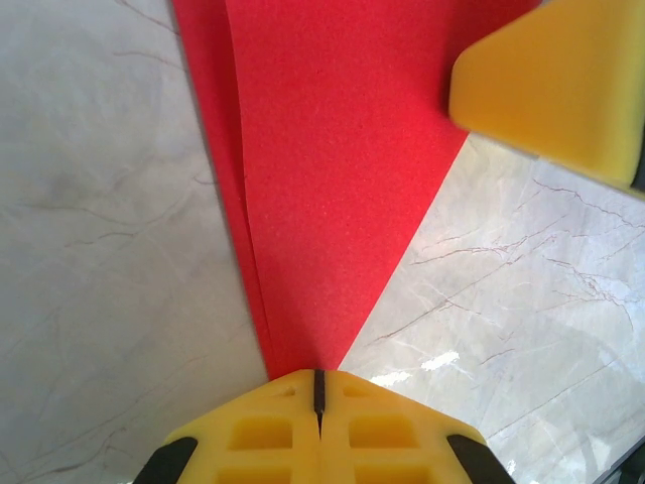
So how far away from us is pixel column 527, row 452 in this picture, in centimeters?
Maybe 17.3 cm.
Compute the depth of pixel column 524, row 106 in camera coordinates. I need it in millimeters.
It's 73 mm away.
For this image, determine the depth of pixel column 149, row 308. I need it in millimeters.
It's roughly 69 mm from the lens.
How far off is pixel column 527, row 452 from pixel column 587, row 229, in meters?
About 0.102 m, straight-line.
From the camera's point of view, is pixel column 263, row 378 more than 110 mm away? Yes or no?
no
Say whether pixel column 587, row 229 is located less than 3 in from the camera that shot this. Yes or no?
no
